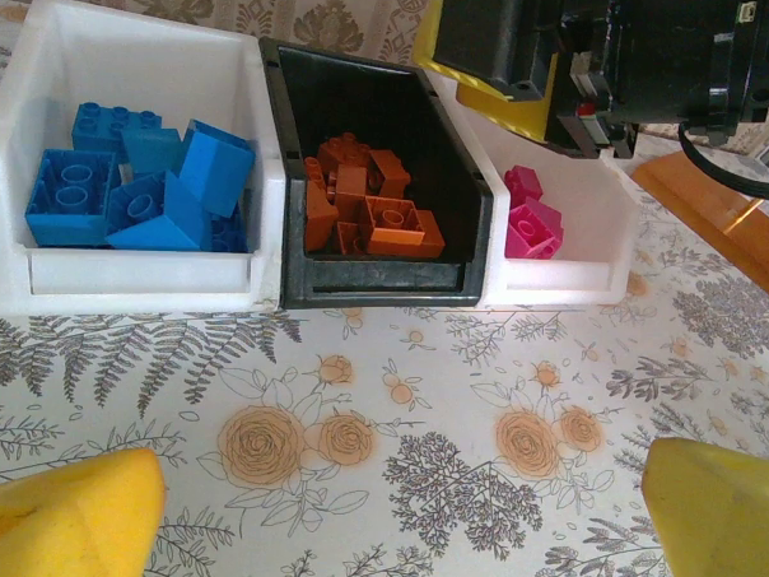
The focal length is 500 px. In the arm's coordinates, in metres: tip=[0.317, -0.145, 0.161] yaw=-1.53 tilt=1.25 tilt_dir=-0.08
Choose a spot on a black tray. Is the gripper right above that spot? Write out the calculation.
Black tray: at (376, 287)
Where the gripper would land: below the picture
Error right in the picture ≈ 0.024 m
Error up in the picture ≈ 0.150 m
Picture right, in the arm's axes = (cos(yaw), sin(yaw)) = (cos(-1.53), sin(-1.53)) = (0.041, -0.999)
Picture up, in the arm's axes = (-sin(yaw), cos(yaw)) = (0.999, 0.041)
Move = error right · picture right + error up · picture up = 0.024 · (0.041, -0.999) + 0.150 · (0.999, 0.041) = (0.151, -0.018) m
Target = tip + move = (0.317, -0.145) + (0.151, -0.018) = (0.468, -0.163) m
Distance to move = √(0.151² + (-0.018)²) = 0.152 m
Lined up (within 0.02 m)? 0.152 ≥ 0.02, so no
